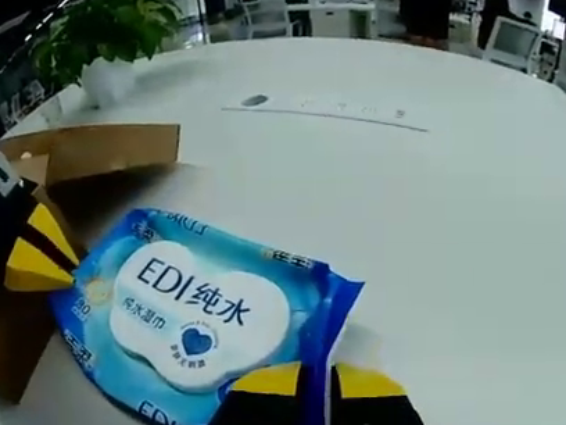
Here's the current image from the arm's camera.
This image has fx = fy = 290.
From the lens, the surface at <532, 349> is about 117 millimetres away.
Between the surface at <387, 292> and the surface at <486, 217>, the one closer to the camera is the surface at <387, 292>.
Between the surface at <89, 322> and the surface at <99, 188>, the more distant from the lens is the surface at <99, 188>.
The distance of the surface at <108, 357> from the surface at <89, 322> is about 29 millimetres.
